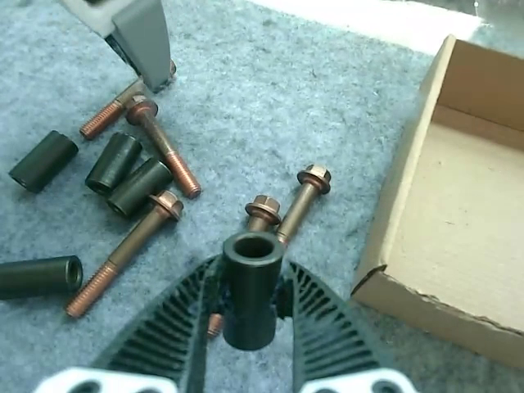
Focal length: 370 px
(1) Whats the length of the smooth black cylindrical sleeve at pixel (120,153)
I need it in millimetres.
Solution: 37 millimetres.
(2) Estimate the camera's range to the smooth black cylindrical sleeve at pixel (120,153). I need it in millimetres.
Solution: 209 millimetres.
